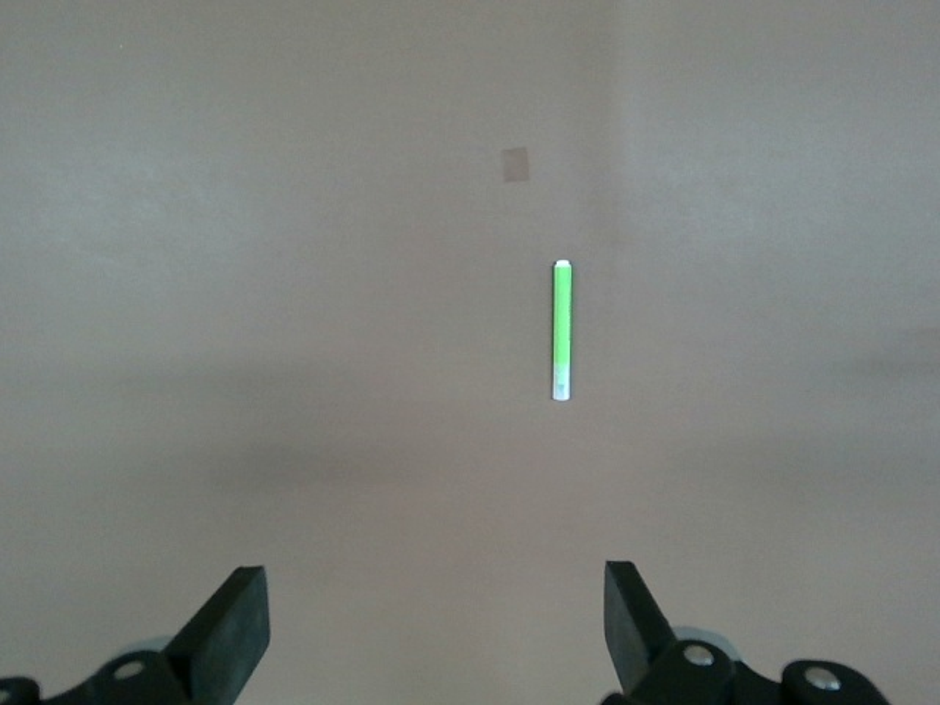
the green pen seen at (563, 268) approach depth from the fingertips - 37.8 cm
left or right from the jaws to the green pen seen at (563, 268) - right
